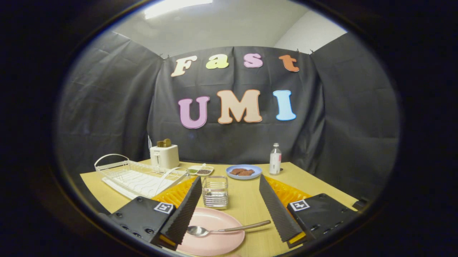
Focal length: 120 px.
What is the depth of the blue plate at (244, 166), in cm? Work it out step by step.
Physical size: about 19.3 cm
Edges: (226, 172), (261, 172)
Size in pixels = 261 - 226 = 35 px
Depth = focal length * physical size / size in pixels = 120 * 19.3 / 35 = 66.2 cm
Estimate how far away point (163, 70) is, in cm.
103.9
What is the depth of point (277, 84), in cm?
90.3
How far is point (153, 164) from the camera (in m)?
0.53
